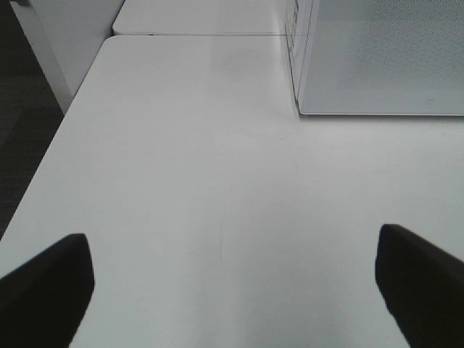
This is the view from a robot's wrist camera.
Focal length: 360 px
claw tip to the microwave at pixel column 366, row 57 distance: 407 mm
